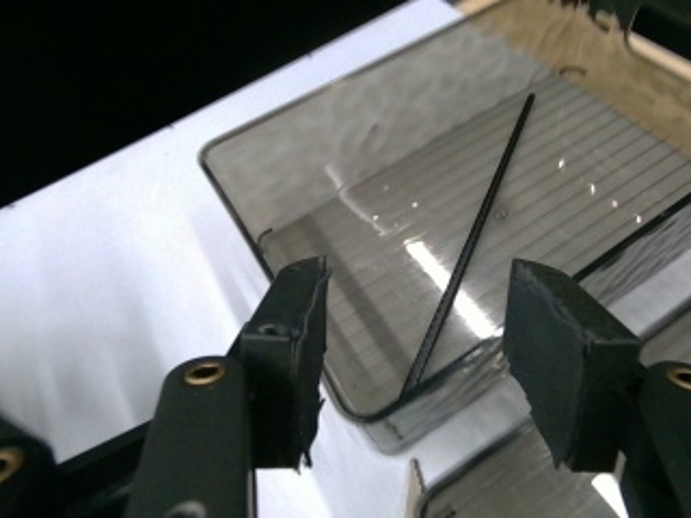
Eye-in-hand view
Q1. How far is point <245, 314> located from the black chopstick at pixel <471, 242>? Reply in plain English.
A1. About 134 millimeters apart.

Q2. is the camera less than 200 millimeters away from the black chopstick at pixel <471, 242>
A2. No

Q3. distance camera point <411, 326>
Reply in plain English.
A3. Around 243 millimeters.

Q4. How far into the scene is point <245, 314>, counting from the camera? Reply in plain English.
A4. Looks like 268 millimeters.

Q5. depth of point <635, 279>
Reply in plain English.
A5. That's 216 millimeters.

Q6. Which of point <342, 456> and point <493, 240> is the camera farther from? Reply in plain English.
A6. point <493, 240>

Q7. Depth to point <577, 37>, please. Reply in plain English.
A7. Roughly 301 millimeters from the viewpoint.

